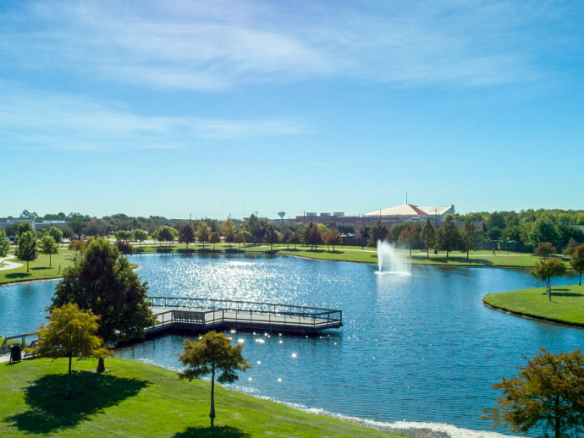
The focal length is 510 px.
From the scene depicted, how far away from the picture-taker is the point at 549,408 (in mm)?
15320

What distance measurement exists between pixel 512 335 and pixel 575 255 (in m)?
33.7

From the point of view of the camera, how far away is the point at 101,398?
23.6 m

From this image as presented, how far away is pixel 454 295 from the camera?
71.9m

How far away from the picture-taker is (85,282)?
105 feet

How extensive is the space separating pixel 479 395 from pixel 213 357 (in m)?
18.4

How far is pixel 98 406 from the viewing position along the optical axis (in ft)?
73.2

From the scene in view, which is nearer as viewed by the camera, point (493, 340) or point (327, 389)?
point (327, 389)

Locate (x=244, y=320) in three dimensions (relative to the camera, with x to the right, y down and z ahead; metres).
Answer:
(-4.90, 10.36, 51.52)

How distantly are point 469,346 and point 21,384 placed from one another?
33.9 m

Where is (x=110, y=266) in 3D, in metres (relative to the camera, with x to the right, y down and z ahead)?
(-11.79, 3.13, 32.56)

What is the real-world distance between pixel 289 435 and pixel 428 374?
18.3 metres

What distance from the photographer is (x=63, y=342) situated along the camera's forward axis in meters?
23.8

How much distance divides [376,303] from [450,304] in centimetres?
894

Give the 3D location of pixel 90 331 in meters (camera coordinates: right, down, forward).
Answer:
(-10.55, 5.92, 26.15)

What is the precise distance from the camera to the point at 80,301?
104 ft

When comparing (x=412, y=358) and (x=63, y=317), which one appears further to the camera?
(x=412, y=358)

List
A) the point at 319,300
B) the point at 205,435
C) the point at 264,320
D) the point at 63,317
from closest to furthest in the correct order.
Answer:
the point at 205,435
the point at 63,317
the point at 264,320
the point at 319,300

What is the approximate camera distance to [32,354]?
31.5 metres

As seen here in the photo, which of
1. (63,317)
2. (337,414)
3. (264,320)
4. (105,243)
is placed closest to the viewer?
(63,317)

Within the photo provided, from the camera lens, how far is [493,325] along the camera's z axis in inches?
2043

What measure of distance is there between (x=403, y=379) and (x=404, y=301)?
3237 cm

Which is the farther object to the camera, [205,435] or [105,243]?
[105,243]
